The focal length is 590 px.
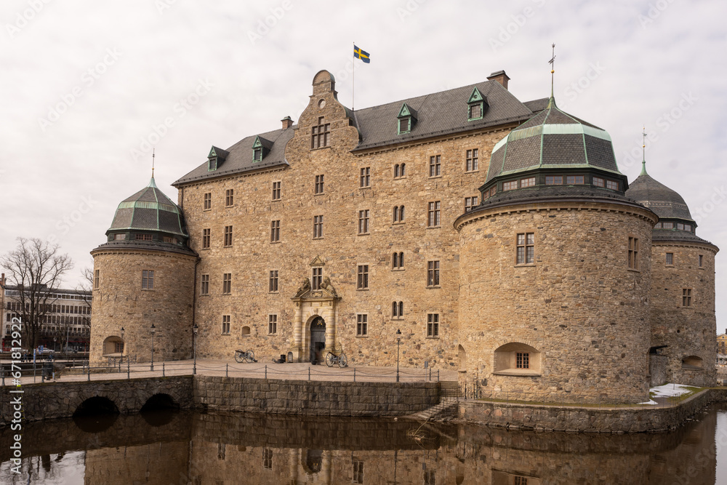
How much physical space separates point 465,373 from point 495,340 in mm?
2205

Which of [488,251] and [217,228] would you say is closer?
[488,251]

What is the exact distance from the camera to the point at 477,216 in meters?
24.1

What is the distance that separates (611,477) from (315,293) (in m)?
20.7

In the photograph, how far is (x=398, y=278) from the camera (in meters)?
31.1

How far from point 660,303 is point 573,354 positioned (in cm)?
1666

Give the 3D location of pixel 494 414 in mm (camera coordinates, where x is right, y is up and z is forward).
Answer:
(4712, -6160, 21172)

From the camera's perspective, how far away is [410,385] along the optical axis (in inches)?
938

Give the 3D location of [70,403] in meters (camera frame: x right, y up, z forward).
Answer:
(-11.51, -6.32, 23.20)

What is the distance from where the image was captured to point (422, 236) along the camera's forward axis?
100ft

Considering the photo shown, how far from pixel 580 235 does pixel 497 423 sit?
7.52m

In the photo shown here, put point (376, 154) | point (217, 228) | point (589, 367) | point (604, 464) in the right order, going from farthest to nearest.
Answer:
point (217, 228)
point (376, 154)
point (589, 367)
point (604, 464)

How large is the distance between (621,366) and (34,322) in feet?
147

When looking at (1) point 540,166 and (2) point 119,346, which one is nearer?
(1) point 540,166

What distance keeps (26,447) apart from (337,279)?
17932 mm

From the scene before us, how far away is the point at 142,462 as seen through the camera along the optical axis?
56.6 feet

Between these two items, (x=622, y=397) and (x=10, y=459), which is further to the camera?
(x=622, y=397)

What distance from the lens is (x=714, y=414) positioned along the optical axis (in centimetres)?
2738

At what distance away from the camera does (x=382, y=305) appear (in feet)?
103

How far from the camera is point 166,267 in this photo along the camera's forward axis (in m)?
37.7

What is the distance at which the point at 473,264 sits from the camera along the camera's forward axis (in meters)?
24.1

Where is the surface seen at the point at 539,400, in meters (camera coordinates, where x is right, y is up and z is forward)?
(6.42, -5.75, 21.48)

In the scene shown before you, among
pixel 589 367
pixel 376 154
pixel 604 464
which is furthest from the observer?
pixel 376 154
